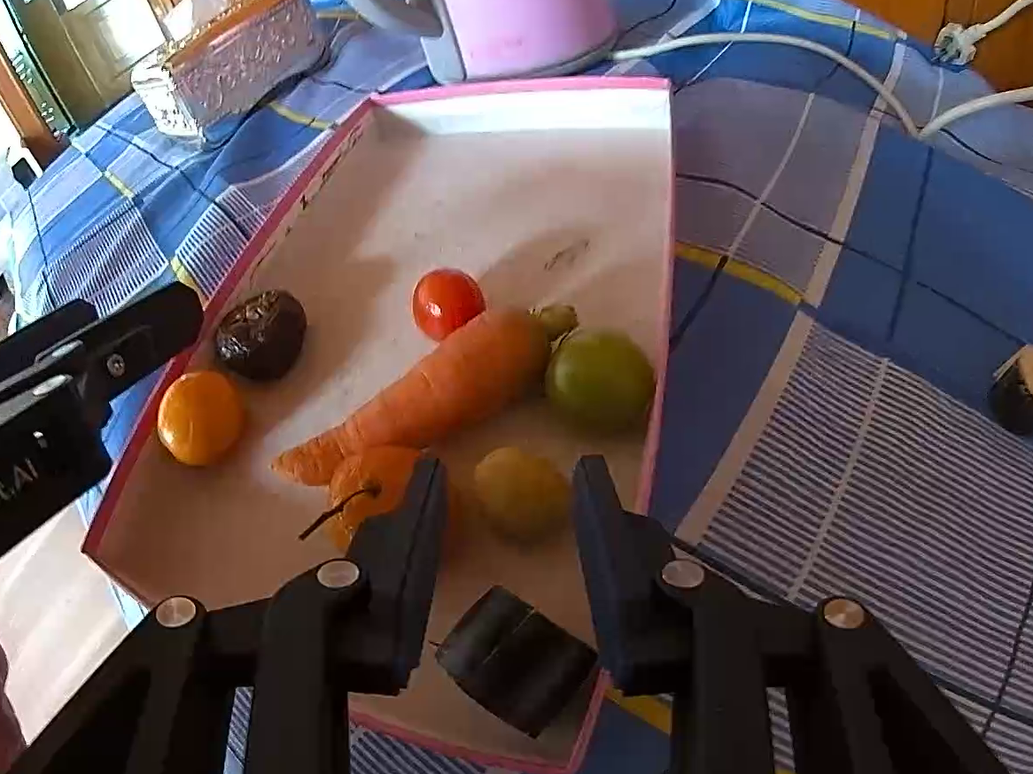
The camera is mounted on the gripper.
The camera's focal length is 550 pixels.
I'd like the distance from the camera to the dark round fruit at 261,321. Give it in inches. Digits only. 8.3
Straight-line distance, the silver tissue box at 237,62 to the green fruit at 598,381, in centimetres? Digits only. 44.3
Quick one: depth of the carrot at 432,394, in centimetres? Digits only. 17.0
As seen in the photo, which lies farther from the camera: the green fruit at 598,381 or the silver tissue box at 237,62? silver tissue box
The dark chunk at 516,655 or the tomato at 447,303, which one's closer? dark chunk
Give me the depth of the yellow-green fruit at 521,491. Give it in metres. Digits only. 0.150
